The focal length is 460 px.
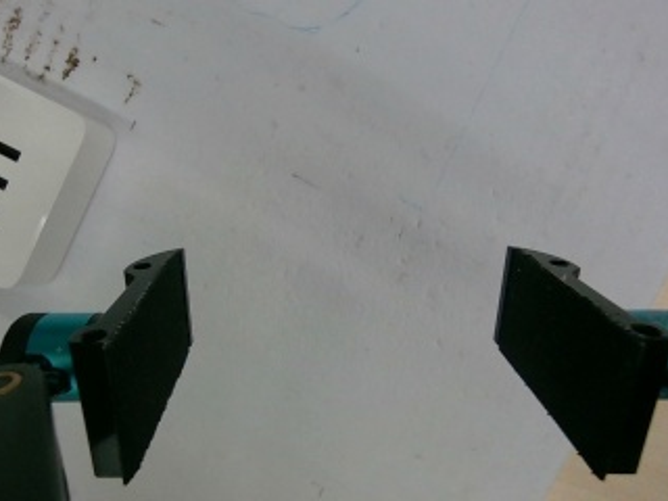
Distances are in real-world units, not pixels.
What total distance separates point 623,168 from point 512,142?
5.5cm

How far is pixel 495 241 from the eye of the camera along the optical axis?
22.8cm

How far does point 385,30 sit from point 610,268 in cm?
15.9

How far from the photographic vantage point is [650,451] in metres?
0.25

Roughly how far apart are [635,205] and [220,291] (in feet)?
0.68

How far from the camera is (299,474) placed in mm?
229

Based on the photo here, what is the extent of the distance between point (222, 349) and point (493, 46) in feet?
0.65

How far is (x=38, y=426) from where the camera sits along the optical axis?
5.2 centimetres

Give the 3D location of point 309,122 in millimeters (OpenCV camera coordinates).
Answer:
(-12, -63, 221)

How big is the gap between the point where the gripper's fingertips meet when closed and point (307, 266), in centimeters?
11.2

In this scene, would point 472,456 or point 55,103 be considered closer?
point 55,103

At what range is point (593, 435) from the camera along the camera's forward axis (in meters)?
0.08

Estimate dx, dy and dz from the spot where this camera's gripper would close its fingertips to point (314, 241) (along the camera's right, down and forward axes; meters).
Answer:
(-0.009, -0.011, 0.111)

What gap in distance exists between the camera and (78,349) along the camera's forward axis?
63 mm

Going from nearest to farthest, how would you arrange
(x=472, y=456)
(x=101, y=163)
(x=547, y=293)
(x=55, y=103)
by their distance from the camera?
(x=547, y=293) < (x=55, y=103) < (x=101, y=163) < (x=472, y=456)

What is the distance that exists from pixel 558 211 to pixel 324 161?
0.381 ft

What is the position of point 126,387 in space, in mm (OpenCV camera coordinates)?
(-33, 22, 70)

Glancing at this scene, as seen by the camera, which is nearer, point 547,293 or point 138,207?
point 547,293

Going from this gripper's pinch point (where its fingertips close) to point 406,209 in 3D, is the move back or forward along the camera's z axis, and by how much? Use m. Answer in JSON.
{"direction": "forward", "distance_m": 0.112}

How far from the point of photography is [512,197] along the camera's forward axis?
8.97 inches

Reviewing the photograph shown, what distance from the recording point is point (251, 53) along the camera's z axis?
21.8cm

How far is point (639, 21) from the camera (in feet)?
0.75

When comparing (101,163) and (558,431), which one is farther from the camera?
(558,431)

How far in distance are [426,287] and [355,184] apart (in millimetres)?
61

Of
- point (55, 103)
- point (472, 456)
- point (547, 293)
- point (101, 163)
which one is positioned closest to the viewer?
point (547, 293)

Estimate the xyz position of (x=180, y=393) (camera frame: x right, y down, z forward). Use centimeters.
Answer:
(-7.8, 7.2, 22.3)

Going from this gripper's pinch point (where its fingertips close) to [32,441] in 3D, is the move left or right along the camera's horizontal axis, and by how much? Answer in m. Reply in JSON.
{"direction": "left", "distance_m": 0.034}
